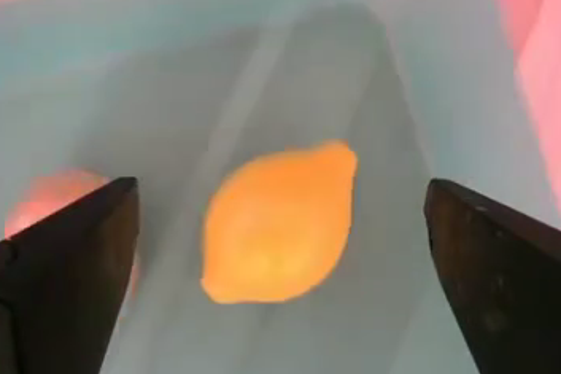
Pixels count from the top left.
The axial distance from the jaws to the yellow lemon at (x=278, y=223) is 3.0 centimetres.
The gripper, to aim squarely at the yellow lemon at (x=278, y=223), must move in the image down.
